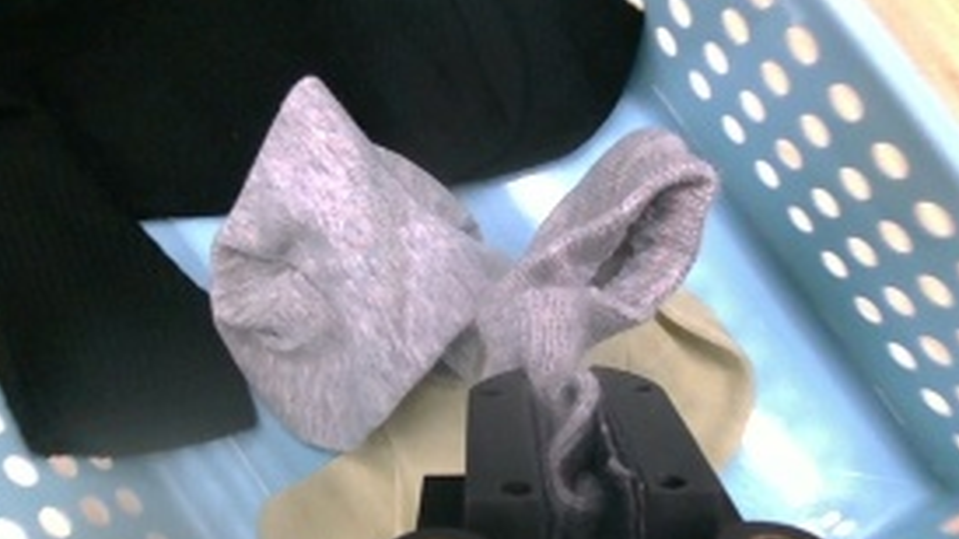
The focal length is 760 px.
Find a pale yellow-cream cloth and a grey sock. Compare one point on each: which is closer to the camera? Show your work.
Pale yellow-cream cloth: at (330, 519), depth ≈ 22.2 cm
Grey sock: at (355, 267), depth ≈ 18.4 cm
Compare the depths: 18.4 < 22.2
Answer: grey sock
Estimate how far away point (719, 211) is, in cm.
22.3
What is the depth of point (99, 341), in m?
0.208
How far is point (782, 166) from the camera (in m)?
0.192
